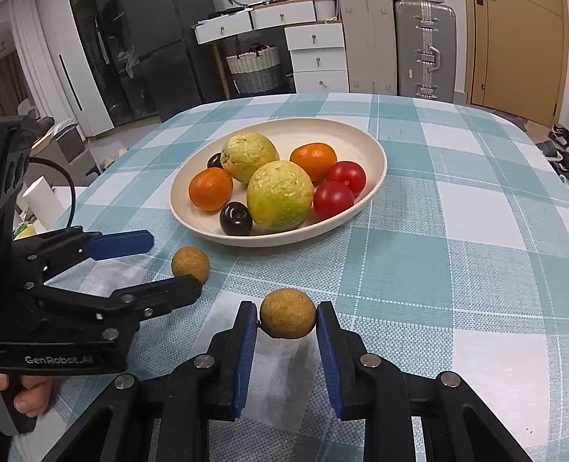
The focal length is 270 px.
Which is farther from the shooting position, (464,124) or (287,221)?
(464,124)

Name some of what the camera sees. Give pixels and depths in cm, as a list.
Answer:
- checked tablecloth [468,249]: 16.0 cm

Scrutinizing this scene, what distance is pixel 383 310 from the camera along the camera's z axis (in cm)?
14.3

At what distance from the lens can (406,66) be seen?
3.980 feet

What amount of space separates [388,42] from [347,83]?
390mm

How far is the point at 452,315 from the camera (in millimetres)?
130

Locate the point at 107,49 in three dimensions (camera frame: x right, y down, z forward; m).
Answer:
(-1.649, -1.733, 1.659)

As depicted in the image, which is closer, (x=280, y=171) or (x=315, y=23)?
(x=280, y=171)

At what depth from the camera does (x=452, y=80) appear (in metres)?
1.14

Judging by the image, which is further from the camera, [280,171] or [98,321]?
[280,171]

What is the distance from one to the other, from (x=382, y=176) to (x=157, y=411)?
0.638 feet

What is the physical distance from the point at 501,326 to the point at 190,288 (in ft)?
0.63

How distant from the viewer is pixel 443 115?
32.8cm

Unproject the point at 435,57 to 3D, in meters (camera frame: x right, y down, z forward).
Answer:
(0.828, -0.976, 1.078)

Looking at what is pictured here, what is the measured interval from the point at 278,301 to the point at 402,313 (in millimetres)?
77

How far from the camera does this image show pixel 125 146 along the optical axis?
1997 millimetres

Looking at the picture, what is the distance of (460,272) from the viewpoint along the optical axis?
0.490ft

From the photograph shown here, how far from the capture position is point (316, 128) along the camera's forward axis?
29.0 cm
